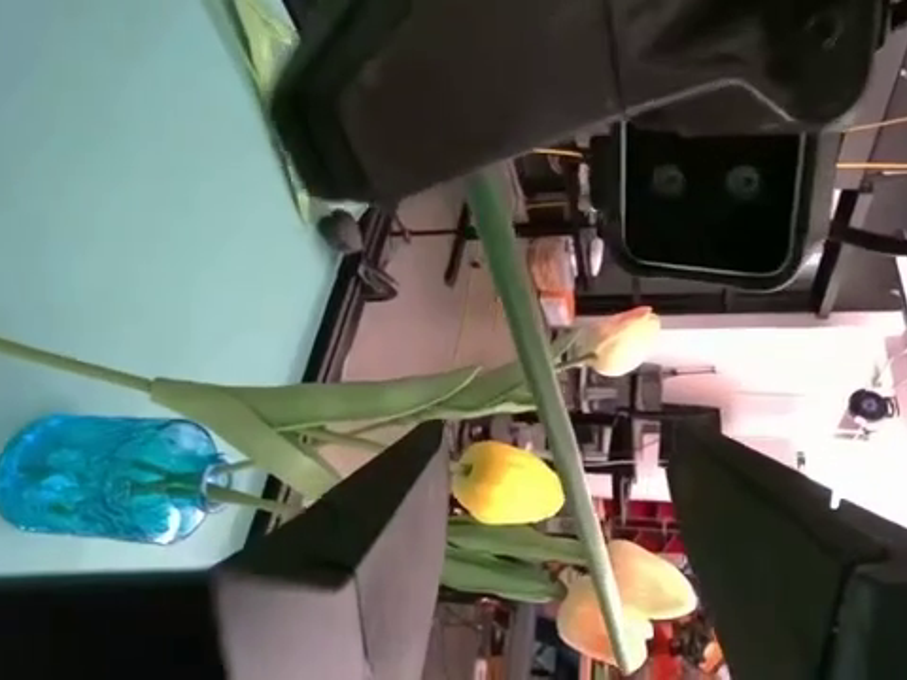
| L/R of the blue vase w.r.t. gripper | Left. |
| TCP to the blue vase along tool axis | 0.154 metres. |
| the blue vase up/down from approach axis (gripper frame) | 0.109 metres down. |
